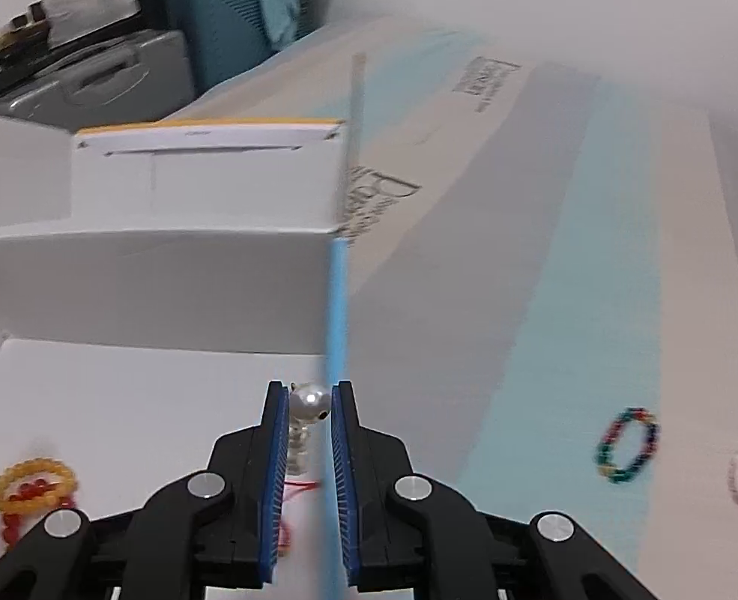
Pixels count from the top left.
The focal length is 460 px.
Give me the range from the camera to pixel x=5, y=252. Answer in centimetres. about 27.7 centimetres
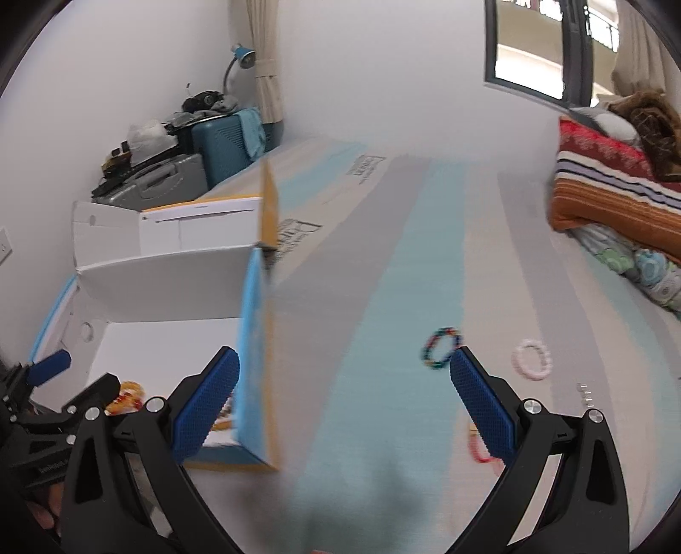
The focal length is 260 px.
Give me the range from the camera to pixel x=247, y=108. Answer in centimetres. about 97.5 centimetres
